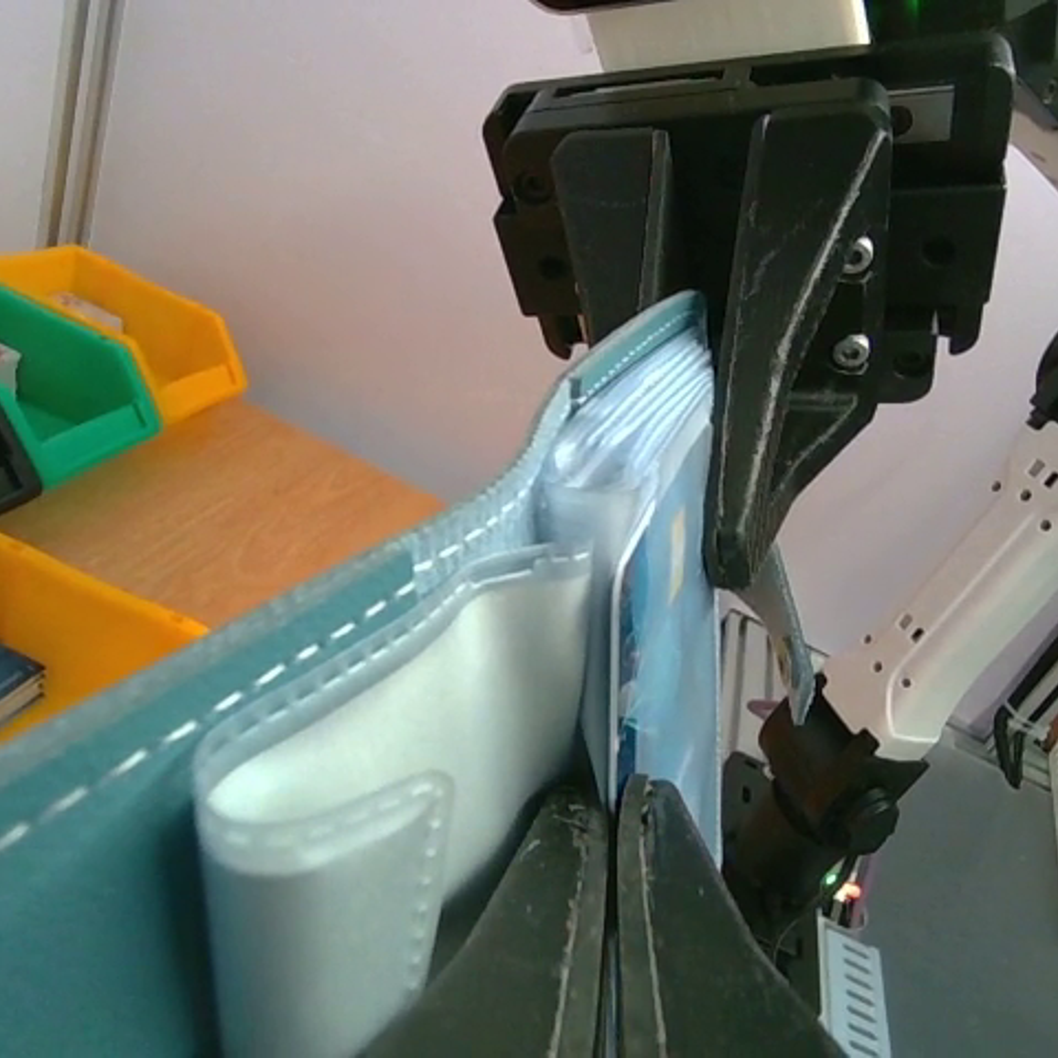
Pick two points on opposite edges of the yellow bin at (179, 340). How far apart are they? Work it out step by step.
True span ~ 18.8 cm
Edge pixels: (43, 250), (227, 397)
Span in the image = sqrt((227 - 43)**2 + (397 - 250)**2) = 236 px
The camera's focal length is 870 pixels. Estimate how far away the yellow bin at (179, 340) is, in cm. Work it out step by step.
Depth = focal length * true span / span in the image = 870 * 18.8 / 236 = 69.3 cm
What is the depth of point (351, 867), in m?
0.06
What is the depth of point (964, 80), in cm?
15.3
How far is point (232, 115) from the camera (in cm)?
73.1
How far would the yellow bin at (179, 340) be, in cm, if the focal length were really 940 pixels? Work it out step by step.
Depth = focal length * true span / span in the image = 940 * 18.8 / 236 = 74.9 cm
